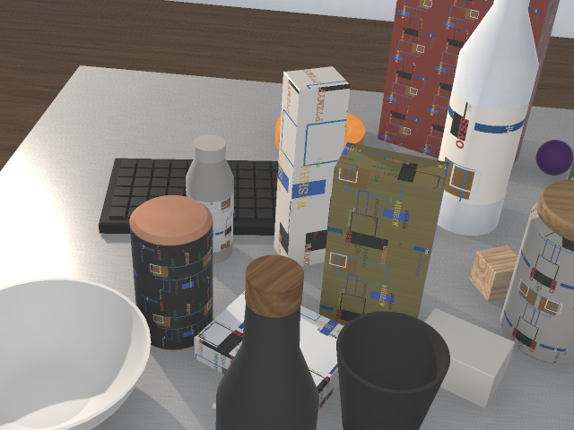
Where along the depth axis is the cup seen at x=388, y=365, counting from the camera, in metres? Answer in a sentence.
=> I'd say 0.614 m.
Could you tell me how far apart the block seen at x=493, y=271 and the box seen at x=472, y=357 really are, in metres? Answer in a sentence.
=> That's roughly 0.122 m.
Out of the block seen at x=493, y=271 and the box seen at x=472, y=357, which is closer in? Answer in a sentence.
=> The box is in front.
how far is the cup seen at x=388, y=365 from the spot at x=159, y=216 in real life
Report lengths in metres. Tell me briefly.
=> Somewhere around 0.217 m.
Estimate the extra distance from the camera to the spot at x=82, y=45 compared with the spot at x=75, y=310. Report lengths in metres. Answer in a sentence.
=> The gap is 2.525 m.
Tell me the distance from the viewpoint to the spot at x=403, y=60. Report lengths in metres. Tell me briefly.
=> Looks like 0.913 m.
